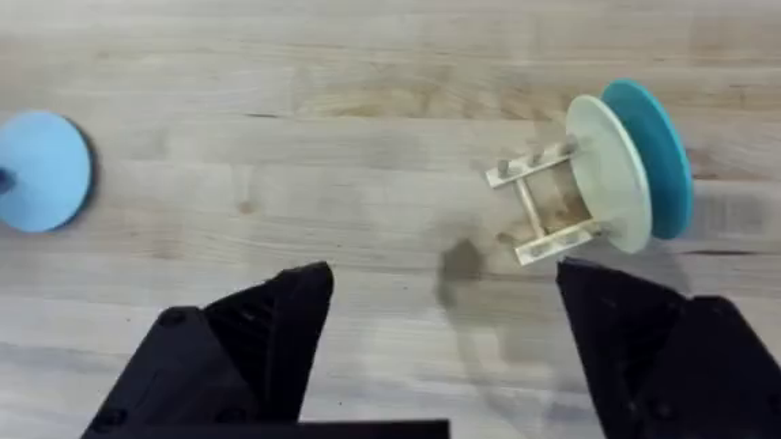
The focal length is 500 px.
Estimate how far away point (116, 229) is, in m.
0.470
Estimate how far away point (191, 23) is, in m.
0.463
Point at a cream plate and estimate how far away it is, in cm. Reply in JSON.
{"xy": [608, 173], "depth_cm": 33.7}
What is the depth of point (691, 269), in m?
0.397
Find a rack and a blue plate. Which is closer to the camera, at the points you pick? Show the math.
Rack: pixel (543, 207), depth ≈ 41.3 cm
Blue plate: pixel (44, 171), depth ≈ 47.7 cm
Depths: 41.3 < 47.7
Closer to the camera: rack
